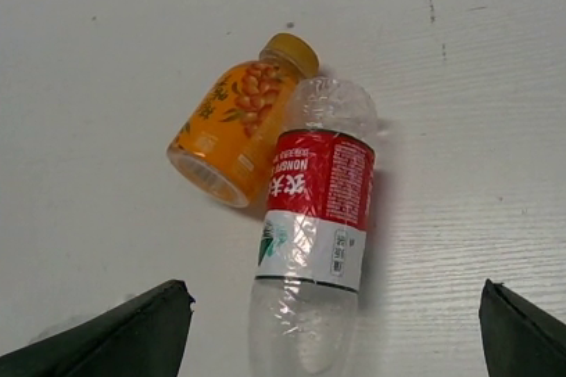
Q1. Sweeping your gaze from the left side of the picture, which of the orange bottle at (222, 150) or the red-and-white label at (321, 180) would you notice earlier?
A1. The orange bottle.

Q2. To get the orange bottle at (222, 150) sliding away from the red-and-white label at (321, 180), which side of it do I hit, left or right, camera view?
A2. Right.

